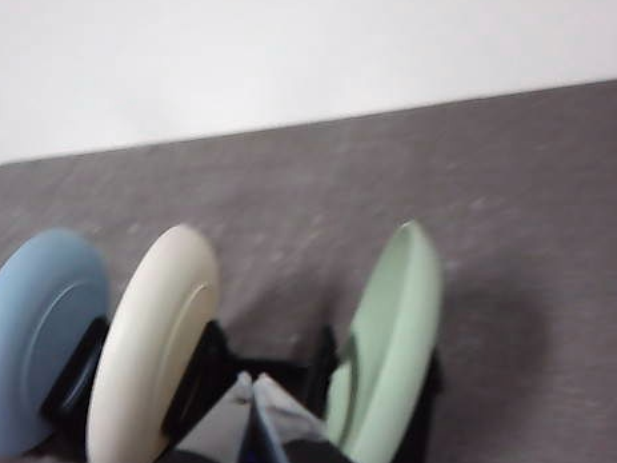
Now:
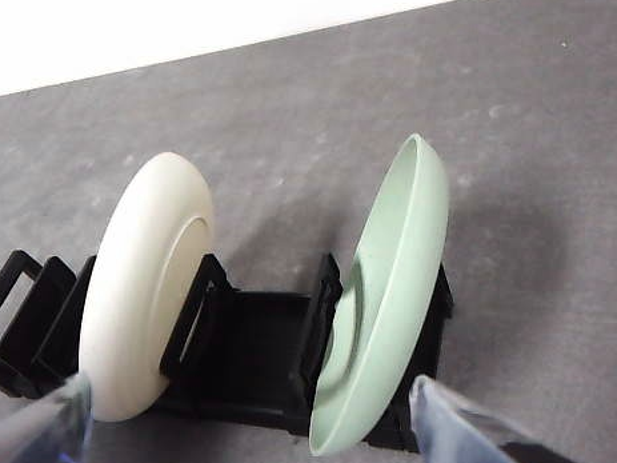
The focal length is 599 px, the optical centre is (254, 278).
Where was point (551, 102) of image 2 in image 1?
[530, 198]
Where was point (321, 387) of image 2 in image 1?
hidden
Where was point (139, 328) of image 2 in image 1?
[148, 388]
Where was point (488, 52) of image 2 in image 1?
[473, 150]
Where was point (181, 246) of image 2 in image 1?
[189, 312]
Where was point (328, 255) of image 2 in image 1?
[326, 327]
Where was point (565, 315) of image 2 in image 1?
[546, 395]
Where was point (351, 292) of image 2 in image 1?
[347, 364]
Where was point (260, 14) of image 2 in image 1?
[264, 103]
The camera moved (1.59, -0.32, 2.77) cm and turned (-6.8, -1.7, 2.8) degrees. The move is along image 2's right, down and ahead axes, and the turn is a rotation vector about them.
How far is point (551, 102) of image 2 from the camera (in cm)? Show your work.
Same point in image 1: (530, 198)
Lens distortion: small
With the camera's turn undone = (530, 198) rotated by (6.8, 1.7, -2.8) degrees = (553, 108)
Disparity in y = 108 - 102 = 6 px, too small to triangulate
Depth by eye: about 52.7 cm
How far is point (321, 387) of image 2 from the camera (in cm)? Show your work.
Same point in image 1: hidden, so can't triangulate
Depth by eye: about 42.4 cm
